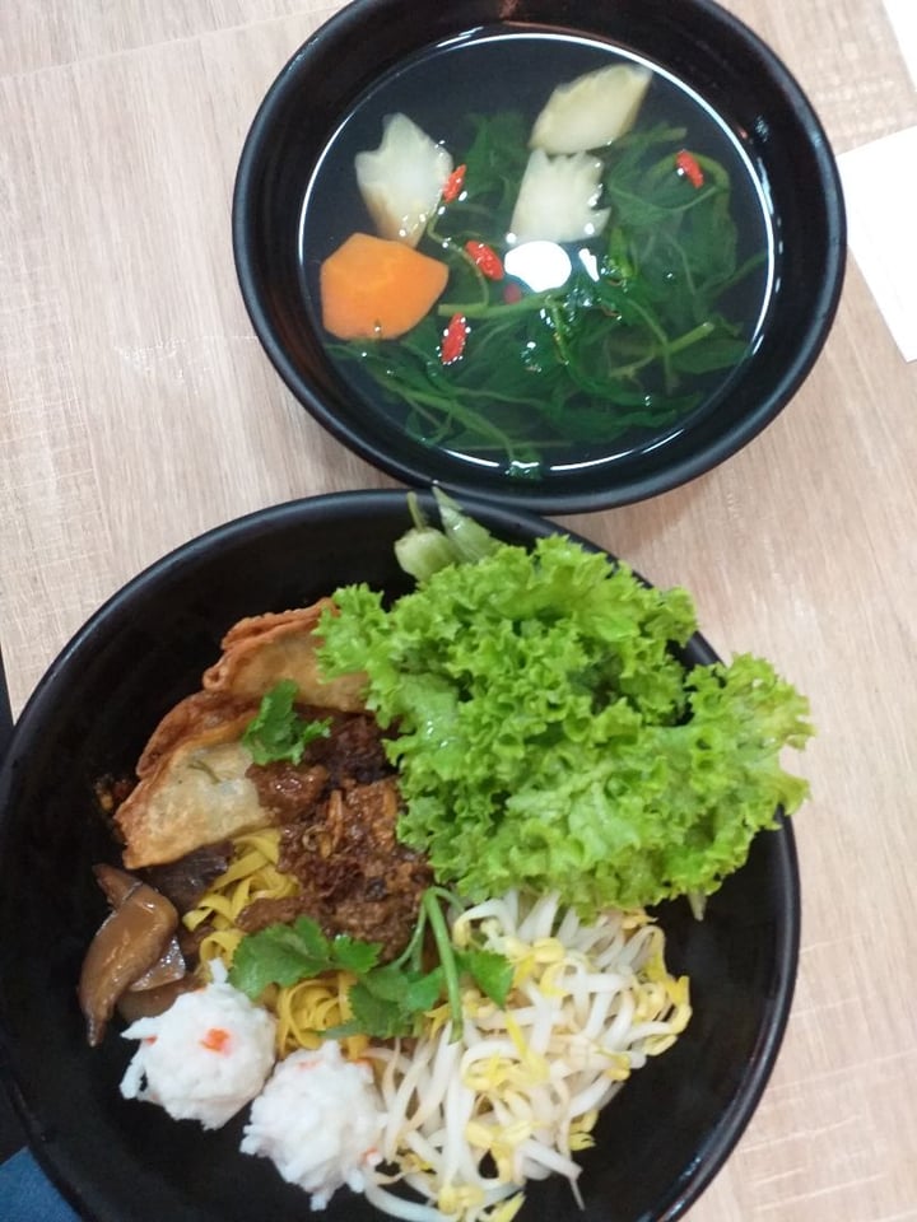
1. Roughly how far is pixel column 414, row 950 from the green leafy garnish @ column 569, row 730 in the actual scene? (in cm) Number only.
7.9
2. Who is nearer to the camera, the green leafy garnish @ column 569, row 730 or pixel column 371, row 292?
green leafy garnish @ column 569, row 730
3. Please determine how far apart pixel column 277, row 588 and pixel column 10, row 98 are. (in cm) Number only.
18.1
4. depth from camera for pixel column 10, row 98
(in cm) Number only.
48.5
